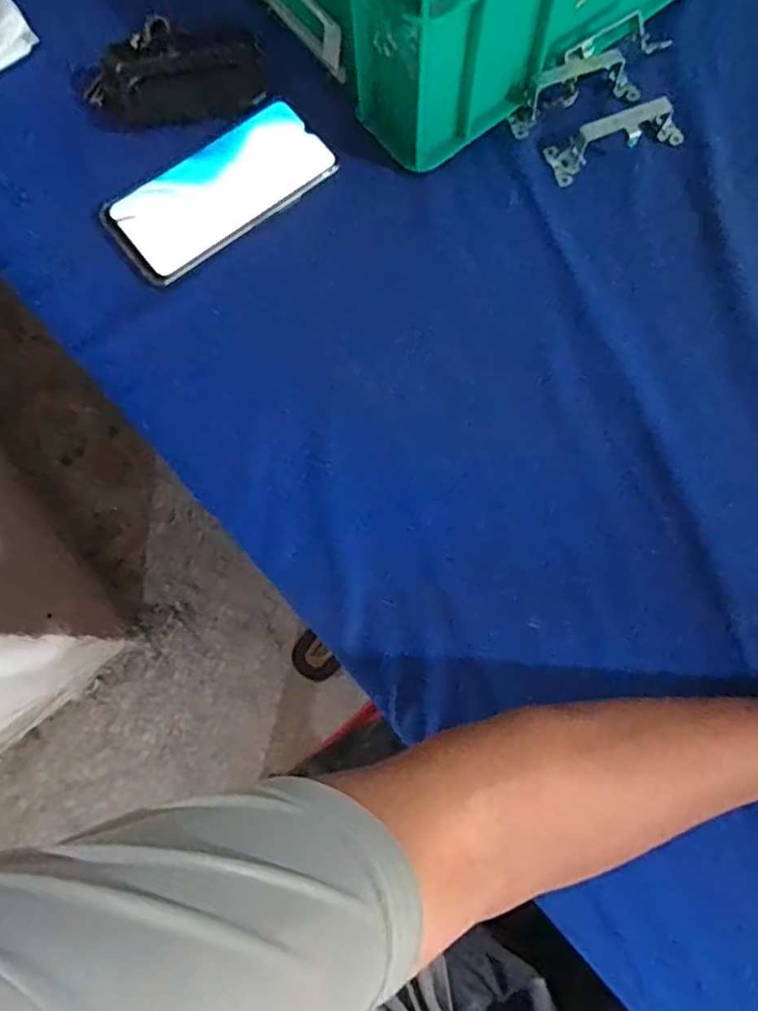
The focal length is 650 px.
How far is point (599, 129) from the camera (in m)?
0.46
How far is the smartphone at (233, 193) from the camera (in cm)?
46.0
